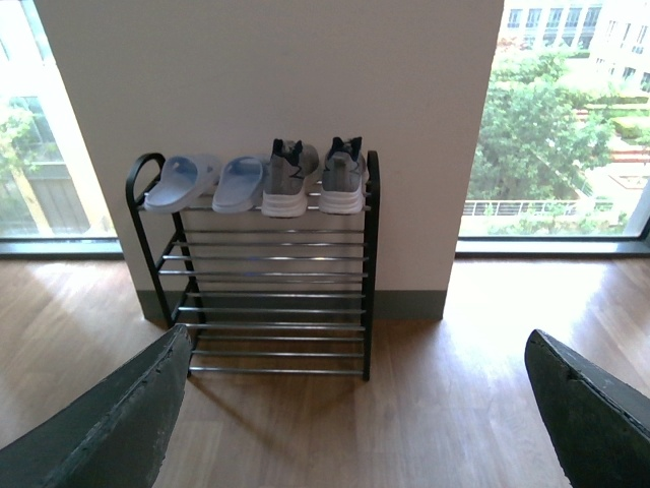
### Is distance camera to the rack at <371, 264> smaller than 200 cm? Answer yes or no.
Yes

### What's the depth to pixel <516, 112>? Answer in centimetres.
Depth: 126 cm.

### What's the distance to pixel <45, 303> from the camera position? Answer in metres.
Depth: 1.31 m.

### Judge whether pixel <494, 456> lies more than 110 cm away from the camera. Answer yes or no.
No

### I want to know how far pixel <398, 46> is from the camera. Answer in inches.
About 30 in.

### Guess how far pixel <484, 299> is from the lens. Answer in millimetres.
Depth: 1302 mm.

